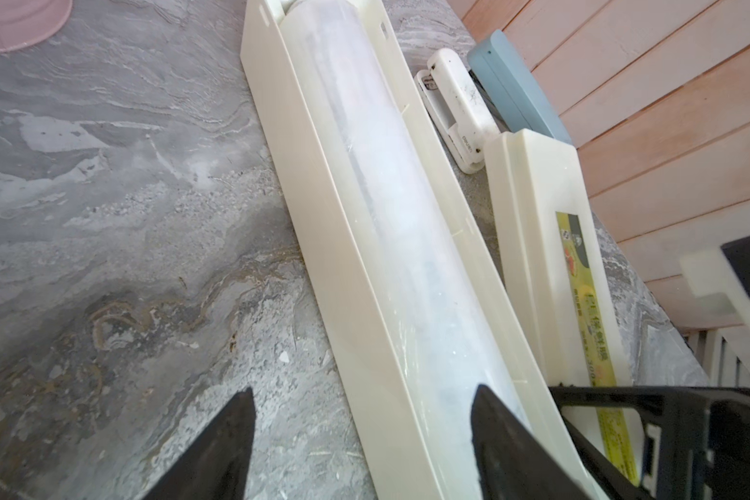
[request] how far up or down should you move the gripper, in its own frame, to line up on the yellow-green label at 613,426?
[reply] down 101mm
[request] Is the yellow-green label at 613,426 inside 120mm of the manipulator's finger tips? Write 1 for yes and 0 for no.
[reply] 0
